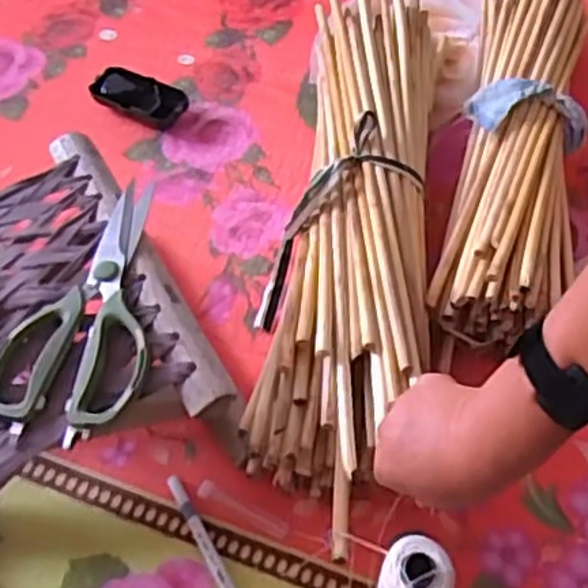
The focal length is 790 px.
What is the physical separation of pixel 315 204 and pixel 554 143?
0.863 feet

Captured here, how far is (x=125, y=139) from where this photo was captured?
2.996 feet

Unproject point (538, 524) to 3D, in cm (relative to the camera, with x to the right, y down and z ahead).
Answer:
(20.4, 18.9, 66.3)

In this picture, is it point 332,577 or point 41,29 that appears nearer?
point 332,577

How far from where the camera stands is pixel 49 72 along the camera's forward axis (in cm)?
96.6

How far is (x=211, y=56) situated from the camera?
98.0cm

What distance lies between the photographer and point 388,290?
671mm

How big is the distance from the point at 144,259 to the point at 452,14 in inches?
23.98

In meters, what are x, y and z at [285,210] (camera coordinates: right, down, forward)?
(-0.008, -0.092, 0.850)

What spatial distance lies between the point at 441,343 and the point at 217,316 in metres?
0.22

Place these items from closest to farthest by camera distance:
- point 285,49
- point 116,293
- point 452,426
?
1. point 452,426
2. point 116,293
3. point 285,49

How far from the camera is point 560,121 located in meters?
0.78

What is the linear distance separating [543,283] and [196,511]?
34.3 centimetres

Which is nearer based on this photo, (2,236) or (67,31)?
(2,236)

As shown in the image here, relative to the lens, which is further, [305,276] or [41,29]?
[41,29]

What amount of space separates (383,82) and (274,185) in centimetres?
17.0

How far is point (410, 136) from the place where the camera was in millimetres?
771

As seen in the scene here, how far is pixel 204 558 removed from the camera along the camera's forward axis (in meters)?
0.66

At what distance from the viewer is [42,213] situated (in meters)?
0.66

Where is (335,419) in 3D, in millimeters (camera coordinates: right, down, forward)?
(34, 93, 619)

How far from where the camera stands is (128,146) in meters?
0.91

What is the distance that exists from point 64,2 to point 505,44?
22.95 inches

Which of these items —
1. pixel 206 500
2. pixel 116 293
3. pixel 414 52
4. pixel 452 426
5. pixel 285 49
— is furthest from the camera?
pixel 285 49
